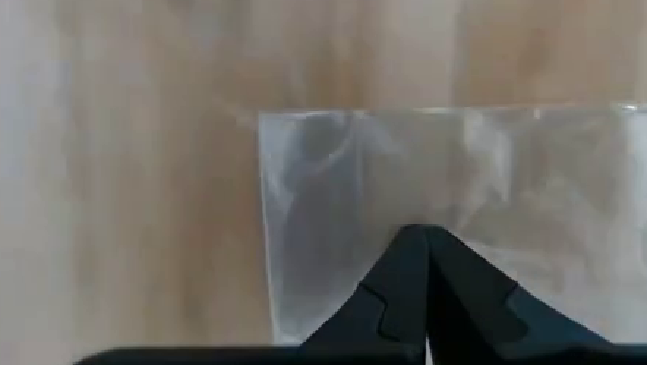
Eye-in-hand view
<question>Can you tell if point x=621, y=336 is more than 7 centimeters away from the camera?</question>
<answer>Yes</answer>
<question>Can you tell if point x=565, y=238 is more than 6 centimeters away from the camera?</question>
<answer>Yes</answer>
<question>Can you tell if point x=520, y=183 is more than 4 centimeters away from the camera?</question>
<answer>Yes</answer>
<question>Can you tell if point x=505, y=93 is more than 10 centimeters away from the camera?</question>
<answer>No</answer>
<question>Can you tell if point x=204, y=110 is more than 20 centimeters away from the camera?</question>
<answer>No</answer>
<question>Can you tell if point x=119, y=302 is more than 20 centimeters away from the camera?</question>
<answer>No</answer>
